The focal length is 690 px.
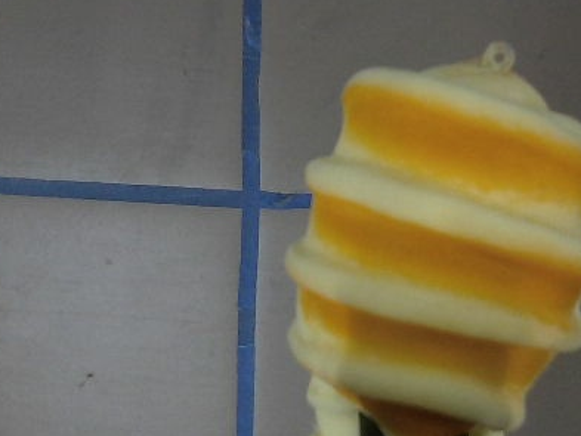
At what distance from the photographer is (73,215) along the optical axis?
40.3 cm

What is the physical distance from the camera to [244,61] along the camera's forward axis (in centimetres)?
37.0

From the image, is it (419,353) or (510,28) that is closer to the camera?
(419,353)

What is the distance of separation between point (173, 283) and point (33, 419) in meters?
0.124

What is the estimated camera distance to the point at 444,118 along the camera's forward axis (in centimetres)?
13.8

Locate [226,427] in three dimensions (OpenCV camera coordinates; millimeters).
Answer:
(-36, 122, 407)

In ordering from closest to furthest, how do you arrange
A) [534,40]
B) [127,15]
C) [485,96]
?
[485,96] → [534,40] → [127,15]

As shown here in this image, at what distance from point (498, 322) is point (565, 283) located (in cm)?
1.7

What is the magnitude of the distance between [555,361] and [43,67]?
1.062 ft

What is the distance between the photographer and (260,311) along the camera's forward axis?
39.2cm

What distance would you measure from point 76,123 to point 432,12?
8.01 inches

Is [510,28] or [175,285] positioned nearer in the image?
[510,28]

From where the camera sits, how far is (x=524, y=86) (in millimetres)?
141

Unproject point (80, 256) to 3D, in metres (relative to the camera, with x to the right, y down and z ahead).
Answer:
(-0.119, 0.022, 0.406)

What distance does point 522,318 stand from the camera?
5.43 inches

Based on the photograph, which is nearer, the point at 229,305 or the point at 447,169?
the point at 447,169

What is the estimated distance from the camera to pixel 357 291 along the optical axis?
0.460 feet

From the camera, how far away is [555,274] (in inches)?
5.42

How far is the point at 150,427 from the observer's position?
416 millimetres

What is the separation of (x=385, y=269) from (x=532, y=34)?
0.248m

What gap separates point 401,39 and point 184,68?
0.387ft

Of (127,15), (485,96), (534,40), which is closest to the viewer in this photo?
(485,96)

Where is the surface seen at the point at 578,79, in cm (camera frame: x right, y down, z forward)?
(14.7, -7.1, 33.9)
